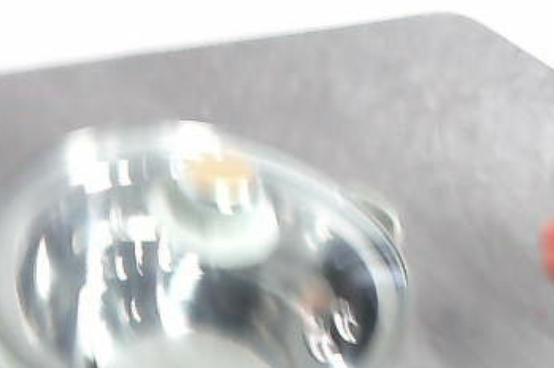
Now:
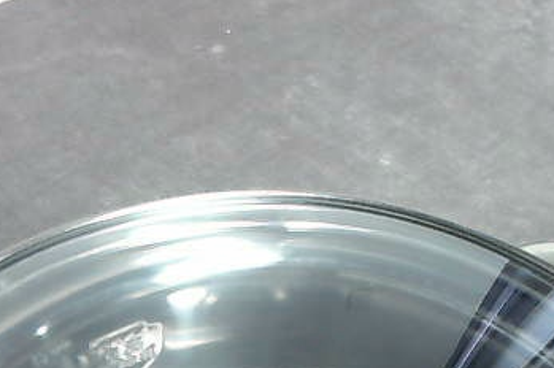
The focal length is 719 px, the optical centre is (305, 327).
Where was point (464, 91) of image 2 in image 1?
[354, 157]
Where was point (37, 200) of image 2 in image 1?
hidden
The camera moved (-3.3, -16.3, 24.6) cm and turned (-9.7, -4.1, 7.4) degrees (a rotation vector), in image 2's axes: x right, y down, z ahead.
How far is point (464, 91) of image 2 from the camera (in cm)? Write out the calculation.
Same point in image 1: (354, 157)
Lens distortion: small
With the camera's turn undone = (354, 157) rotated by (9.7, 4.1, -7.4) degrees = (378, 12)
Shift in x = 378 - 464 = -86 px
Pixels from centre = 378 - 305 = 73 px
Depth = (focal length * move right - pixels from centre * move ahead) / shift = (719 * (-3.3) - 73 * 24.6) / (-86) = (-2372.7 - 1795.8) / (-86) = -4168.5 / (-86) = 48.5 cm
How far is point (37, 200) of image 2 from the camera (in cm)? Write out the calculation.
Same point in image 1: hidden, so can't triangulate
Estimated depth ≈ 40.3 cm
